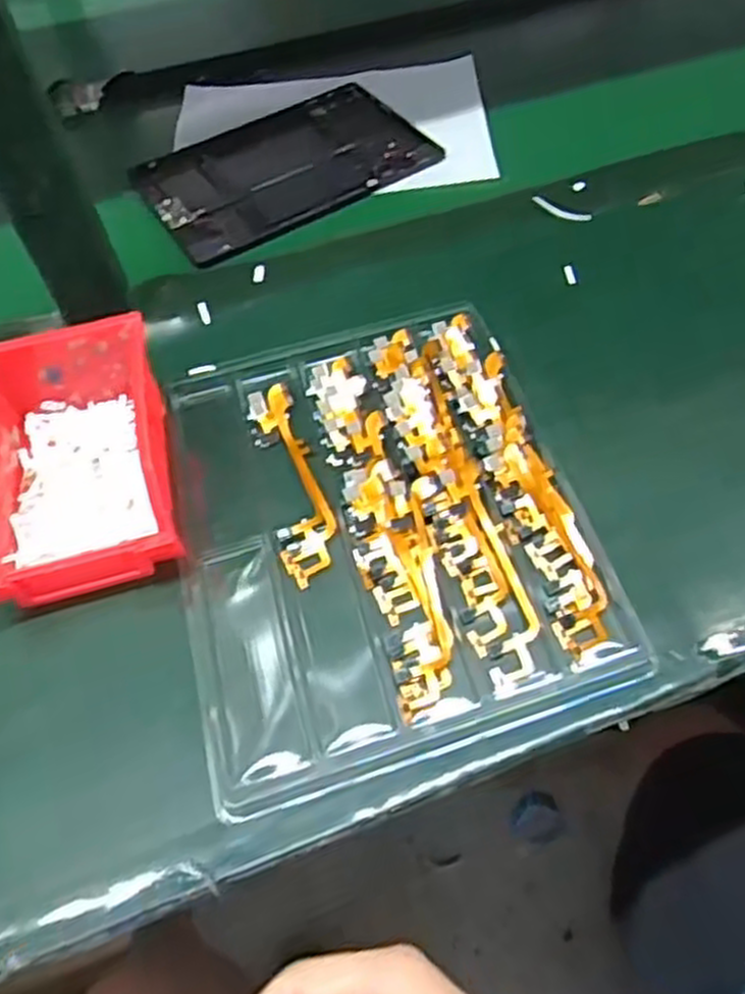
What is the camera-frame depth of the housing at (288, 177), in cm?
68.8
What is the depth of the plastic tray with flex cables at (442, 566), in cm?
45.2
